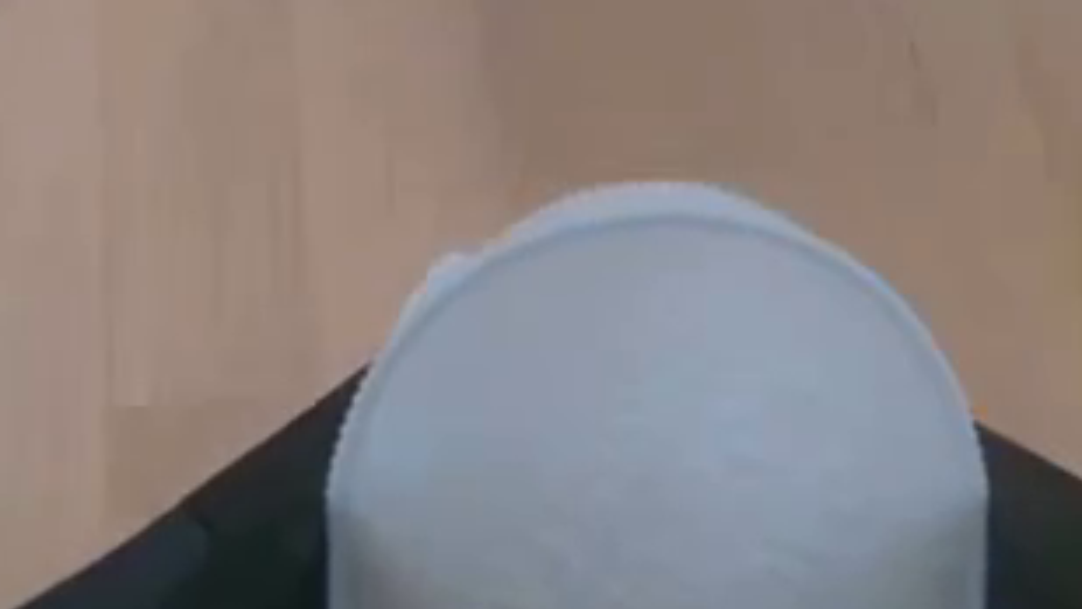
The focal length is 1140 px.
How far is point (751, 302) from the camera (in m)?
0.067
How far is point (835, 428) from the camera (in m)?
0.066
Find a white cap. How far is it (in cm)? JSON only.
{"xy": [660, 495], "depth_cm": 6.4}
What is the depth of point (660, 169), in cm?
27.8
